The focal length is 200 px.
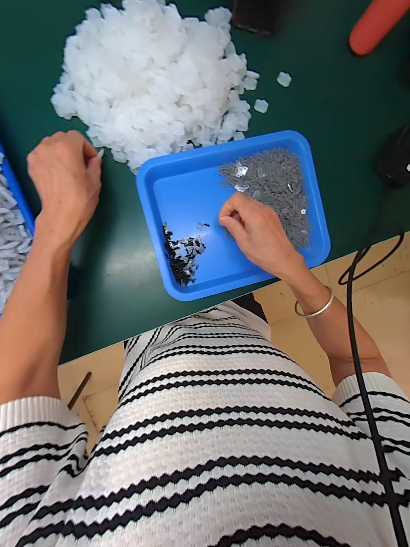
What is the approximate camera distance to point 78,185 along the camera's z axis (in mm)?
240

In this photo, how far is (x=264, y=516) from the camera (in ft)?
0.438

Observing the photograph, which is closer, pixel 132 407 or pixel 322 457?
pixel 322 457

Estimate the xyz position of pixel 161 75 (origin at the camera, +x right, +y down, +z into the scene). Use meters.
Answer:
(-0.057, -0.258, 0.255)

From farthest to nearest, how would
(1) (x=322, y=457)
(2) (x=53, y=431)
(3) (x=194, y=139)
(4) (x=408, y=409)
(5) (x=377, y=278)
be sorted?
(5) (x=377, y=278)
(3) (x=194, y=139)
(4) (x=408, y=409)
(2) (x=53, y=431)
(1) (x=322, y=457)

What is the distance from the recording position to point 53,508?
0.145 metres

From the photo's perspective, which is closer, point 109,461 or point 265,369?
point 109,461

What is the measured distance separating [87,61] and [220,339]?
0.414 meters

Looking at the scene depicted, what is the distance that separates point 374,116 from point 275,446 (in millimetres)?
603

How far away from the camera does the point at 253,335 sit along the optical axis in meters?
0.310

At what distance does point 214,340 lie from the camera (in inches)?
11.28

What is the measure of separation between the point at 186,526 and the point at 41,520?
10.3cm

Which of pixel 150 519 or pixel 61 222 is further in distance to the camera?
pixel 61 222

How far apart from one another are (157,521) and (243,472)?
2.65 inches

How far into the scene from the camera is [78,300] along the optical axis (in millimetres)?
332

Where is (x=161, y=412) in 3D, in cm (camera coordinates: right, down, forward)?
(-4.3, 13.7, 19.3)

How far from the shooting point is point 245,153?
325mm

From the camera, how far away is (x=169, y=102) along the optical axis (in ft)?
0.889

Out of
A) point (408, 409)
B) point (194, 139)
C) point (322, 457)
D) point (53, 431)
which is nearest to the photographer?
point (322, 457)

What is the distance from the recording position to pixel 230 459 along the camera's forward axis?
16.1 cm

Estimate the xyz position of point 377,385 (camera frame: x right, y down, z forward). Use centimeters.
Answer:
(22.1, 14.3, 25.1)

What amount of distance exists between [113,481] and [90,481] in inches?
0.77

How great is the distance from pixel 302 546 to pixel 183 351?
6.85 inches
